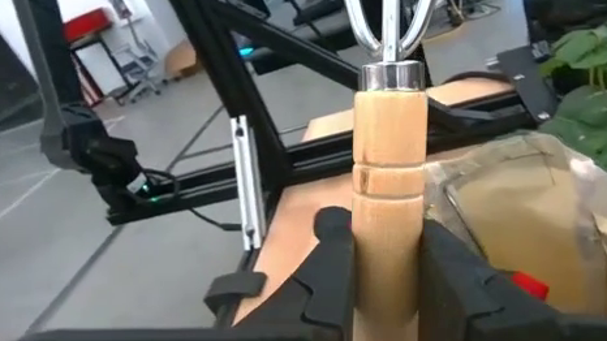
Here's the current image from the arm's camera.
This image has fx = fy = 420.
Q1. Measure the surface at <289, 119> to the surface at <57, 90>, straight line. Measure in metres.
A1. Just about 2.43 m.

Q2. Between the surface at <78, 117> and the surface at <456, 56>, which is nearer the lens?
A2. The nearer one is the surface at <78, 117>.

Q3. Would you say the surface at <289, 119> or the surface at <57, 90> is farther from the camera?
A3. The surface at <289, 119> lies farther out.

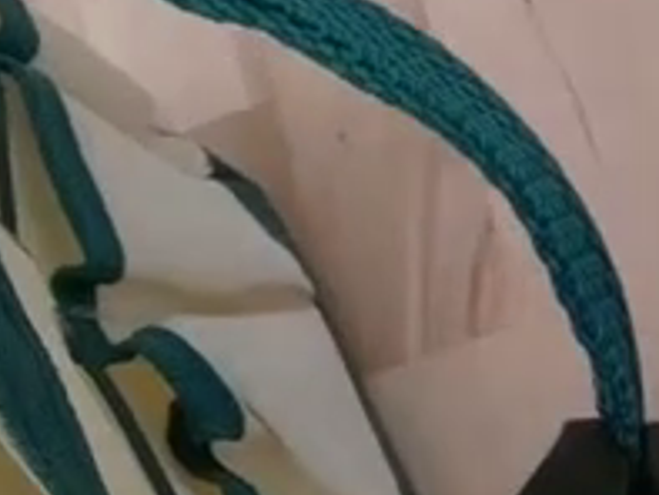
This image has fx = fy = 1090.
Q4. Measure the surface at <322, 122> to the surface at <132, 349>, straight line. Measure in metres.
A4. Just about 0.13 m.

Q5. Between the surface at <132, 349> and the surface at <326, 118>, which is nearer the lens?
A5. The nearer one is the surface at <132, 349>.

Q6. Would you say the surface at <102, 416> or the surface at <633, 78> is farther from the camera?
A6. The surface at <633, 78> lies farther out.

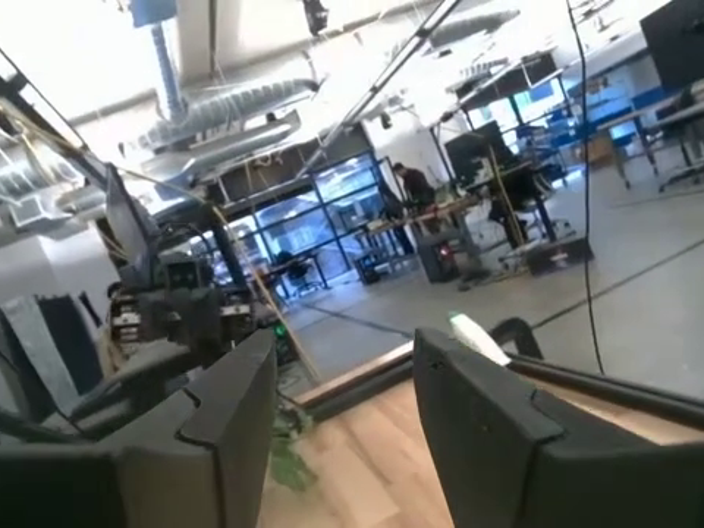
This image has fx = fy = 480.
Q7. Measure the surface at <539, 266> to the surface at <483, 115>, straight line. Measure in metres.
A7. Just about 1.93 m.

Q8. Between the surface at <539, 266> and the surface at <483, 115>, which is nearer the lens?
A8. The nearer one is the surface at <539, 266>.

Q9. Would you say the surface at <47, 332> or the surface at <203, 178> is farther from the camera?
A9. The surface at <203, 178> lies farther out.

